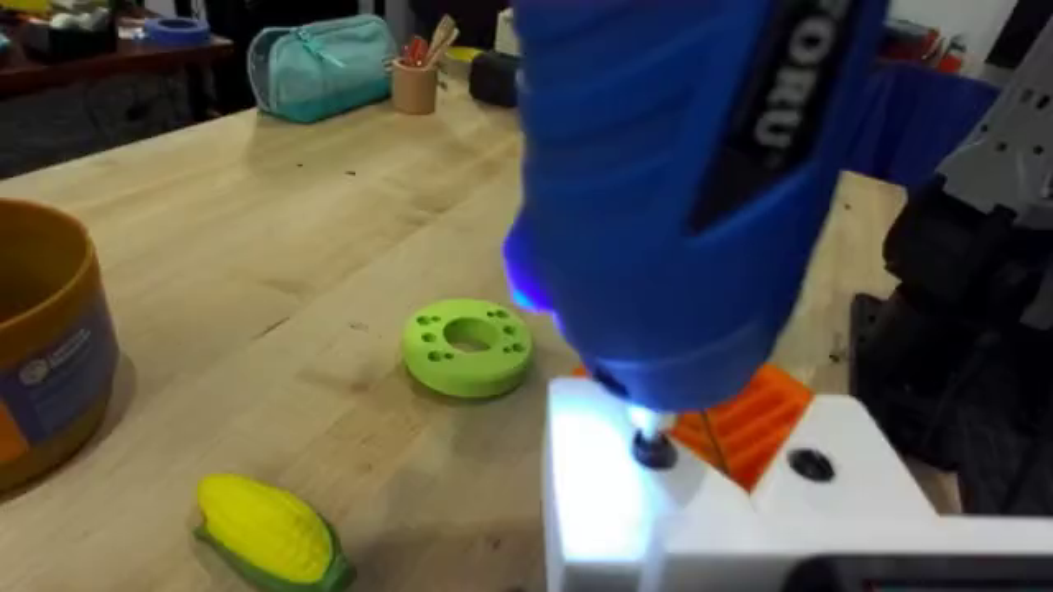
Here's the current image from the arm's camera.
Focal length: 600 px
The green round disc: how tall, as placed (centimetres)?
I'd say 2.1cm.

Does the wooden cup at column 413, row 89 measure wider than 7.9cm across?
No.

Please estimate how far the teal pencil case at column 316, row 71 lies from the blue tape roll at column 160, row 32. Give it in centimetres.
Straight line: 124.7cm.

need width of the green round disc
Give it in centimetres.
Just about 8.5cm.

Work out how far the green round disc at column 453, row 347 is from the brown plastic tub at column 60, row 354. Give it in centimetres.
Around 20.3cm, point to point.

